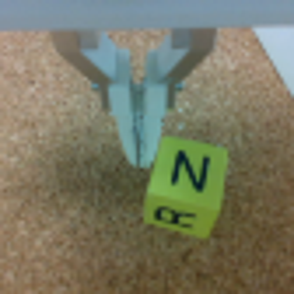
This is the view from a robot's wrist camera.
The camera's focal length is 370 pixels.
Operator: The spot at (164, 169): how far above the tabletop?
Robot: 33 mm
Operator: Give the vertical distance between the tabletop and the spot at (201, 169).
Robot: 33 mm
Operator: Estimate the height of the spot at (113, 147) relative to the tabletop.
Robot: 0 mm
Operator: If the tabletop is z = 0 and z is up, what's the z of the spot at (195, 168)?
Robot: 33 mm
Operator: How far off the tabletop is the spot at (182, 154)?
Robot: 34 mm
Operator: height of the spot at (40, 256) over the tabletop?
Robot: 0 mm
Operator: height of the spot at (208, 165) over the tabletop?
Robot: 34 mm
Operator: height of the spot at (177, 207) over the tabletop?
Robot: 25 mm
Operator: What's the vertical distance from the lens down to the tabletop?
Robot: 181 mm
